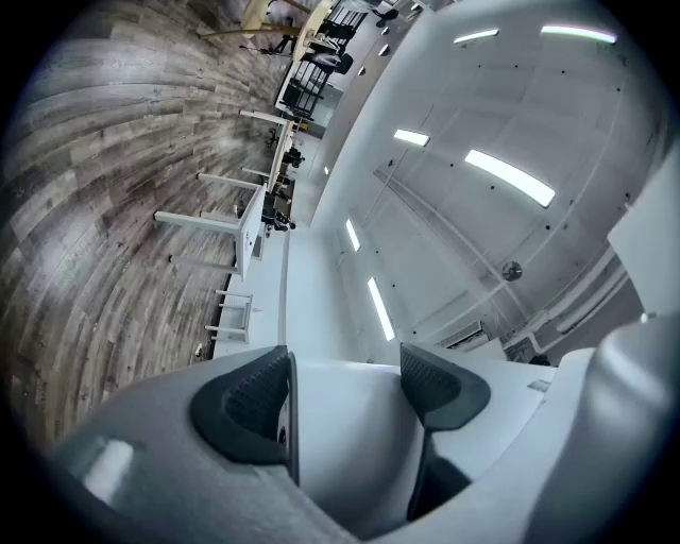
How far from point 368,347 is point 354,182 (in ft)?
14.619

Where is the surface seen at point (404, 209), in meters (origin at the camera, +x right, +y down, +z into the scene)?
(1.258, -1.192, 2.995)

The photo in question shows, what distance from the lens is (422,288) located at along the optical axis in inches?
98.91

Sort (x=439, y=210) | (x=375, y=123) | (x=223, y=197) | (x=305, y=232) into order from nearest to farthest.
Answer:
(x=223, y=197) < (x=439, y=210) < (x=375, y=123) < (x=305, y=232)

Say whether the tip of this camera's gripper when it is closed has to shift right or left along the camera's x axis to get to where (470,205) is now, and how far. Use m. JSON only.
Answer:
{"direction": "right", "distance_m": 1.952}

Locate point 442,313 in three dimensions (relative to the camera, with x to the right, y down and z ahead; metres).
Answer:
(1.490, 0.667, 2.096)

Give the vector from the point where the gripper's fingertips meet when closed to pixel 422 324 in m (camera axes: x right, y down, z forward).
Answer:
(1.291, 0.845, 2.238)

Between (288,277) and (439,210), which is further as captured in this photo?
(288,277)

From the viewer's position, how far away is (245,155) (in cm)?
241.2

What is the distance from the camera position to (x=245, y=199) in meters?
3.306

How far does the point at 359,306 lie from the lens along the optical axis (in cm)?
376.6

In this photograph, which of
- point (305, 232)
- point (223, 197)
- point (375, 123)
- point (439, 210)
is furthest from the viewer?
point (305, 232)

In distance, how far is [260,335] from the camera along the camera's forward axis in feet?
9.099

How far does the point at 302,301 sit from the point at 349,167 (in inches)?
149.74

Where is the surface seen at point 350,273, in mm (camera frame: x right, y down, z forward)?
(242, 132, 4565)

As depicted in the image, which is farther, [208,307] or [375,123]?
[375,123]

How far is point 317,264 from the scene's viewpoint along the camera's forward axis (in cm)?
462.5

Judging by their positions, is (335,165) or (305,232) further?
(305,232)

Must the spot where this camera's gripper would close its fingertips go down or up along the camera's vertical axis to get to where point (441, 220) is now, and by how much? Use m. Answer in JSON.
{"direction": "up", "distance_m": 0.856}

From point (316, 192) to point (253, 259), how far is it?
4.797 meters

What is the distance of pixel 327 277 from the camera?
4.417 meters

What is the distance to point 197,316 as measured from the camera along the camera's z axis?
172.5 centimetres

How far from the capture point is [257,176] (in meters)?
4.039

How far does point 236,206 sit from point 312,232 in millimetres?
3043

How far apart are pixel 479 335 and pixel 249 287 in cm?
407.1

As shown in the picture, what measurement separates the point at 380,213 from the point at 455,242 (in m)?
2.238

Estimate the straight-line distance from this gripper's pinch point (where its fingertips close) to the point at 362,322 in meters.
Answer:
3.613
